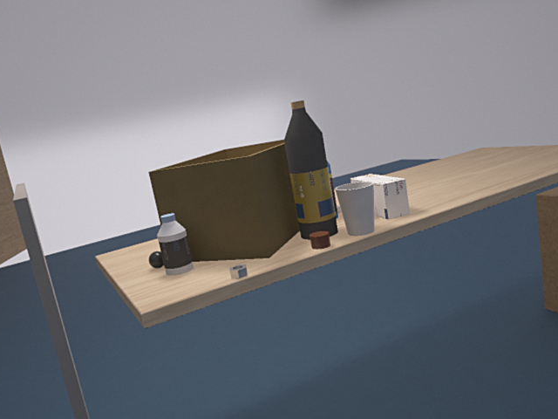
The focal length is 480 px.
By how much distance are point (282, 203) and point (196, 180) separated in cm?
20.7

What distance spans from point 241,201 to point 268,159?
0.120 meters

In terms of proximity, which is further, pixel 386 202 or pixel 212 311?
pixel 212 311

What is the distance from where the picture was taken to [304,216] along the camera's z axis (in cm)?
110.5

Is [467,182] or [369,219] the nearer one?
[369,219]

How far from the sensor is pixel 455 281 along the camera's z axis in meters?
2.550

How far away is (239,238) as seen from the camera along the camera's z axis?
3.417 feet

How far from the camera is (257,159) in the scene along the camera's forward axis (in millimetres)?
1017

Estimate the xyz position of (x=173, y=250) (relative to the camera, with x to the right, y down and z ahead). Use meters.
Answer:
(-0.223, 0.086, 1.011)

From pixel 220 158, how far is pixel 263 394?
95.0 cm

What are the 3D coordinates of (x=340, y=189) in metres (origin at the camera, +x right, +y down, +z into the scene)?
(0.139, -0.045, 1.111)

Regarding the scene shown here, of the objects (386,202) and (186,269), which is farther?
(386,202)

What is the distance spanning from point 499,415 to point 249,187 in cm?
110.6

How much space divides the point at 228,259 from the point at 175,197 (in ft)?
0.603

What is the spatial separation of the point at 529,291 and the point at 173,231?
1.914m

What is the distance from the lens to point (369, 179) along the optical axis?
49.23 inches

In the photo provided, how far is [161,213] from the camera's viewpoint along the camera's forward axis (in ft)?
3.608

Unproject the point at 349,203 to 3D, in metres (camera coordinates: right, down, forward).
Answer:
(0.151, -0.012, 1.058)

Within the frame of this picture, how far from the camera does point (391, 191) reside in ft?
3.810

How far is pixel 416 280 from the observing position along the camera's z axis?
264.7cm

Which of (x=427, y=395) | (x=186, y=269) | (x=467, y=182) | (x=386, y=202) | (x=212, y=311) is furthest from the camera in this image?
(x=212, y=311)

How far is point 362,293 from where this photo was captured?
2593 mm

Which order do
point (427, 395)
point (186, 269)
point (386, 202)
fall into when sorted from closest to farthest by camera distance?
point (186, 269)
point (386, 202)
point (427, 395)
